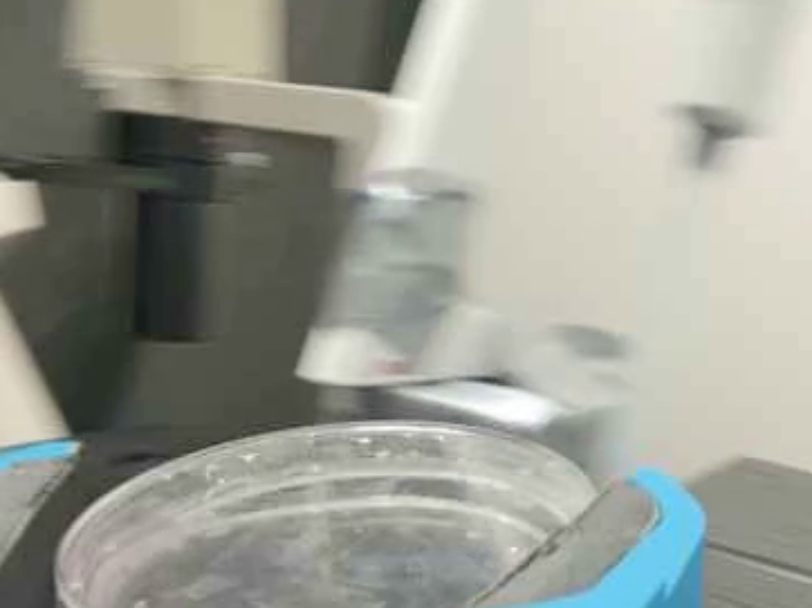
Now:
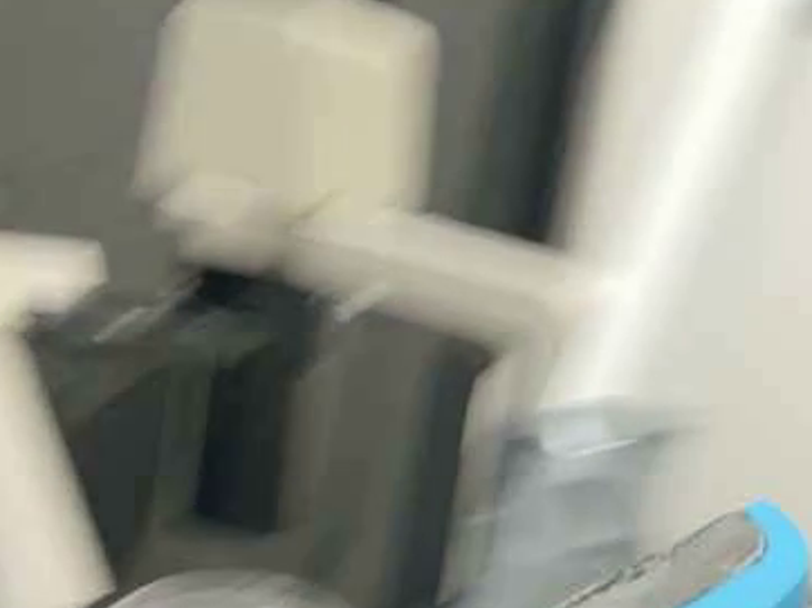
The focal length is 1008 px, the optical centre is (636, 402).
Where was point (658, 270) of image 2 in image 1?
[432, 69]
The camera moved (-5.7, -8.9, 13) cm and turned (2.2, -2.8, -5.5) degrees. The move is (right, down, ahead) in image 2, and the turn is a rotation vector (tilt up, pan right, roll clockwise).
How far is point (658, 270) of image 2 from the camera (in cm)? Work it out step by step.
Same point in image 1: (432, 69)
Lens distortion: small
Without the rotation = (432, 69) rotated by (-2.2, 2.8, 5.5) degrees = (515, 99)
Parallax in y = 99 - 270 = -171 px
Pixels from centre = 99 - 402 = -303 px
Depth = (focal length * move down - pixels from centre * move ahead) / parallax = (1008 * (-8.9) - (-303) * 13) / (-171) = (-8971.2 - (-3939)) / (-171) = -5032.2 / (-171) = 29.4 cm
